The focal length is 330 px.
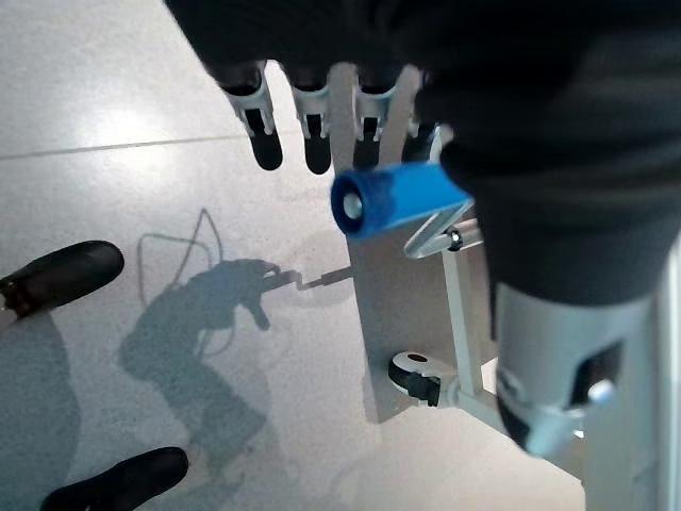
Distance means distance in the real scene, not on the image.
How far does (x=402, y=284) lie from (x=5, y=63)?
67.1 centimetres

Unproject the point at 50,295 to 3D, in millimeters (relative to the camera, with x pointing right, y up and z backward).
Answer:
(-393, -28, -443)

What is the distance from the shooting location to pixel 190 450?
532mm

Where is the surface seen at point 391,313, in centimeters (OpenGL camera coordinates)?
(8.7, -8.0, -67.9)

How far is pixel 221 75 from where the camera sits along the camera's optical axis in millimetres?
103

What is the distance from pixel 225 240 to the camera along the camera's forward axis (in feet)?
1.75

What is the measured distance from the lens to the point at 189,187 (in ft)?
1.67

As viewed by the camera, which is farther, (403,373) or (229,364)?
(403,373)

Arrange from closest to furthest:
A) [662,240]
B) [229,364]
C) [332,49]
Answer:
1. [662,240]
2. [332,49]
3. [229,364]

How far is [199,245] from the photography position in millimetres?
520

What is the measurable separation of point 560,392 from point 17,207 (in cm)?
60.0

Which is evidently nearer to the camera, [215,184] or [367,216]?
[367,216]

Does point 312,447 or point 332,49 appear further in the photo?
point 312,447

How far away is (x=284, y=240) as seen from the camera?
0.57 meters

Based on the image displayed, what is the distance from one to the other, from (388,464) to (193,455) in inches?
15.46

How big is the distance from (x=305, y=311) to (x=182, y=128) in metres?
0.35

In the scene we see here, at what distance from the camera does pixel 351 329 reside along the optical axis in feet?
2.10

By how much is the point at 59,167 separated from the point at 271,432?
0.51 meters

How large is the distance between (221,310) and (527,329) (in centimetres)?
53.4

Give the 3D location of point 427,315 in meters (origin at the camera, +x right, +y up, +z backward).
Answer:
(0.171, -0.090, -0.723)

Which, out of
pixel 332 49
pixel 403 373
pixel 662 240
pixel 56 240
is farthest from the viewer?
pixel 403 373

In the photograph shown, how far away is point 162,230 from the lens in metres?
0.50

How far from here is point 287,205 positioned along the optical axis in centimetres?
57.2
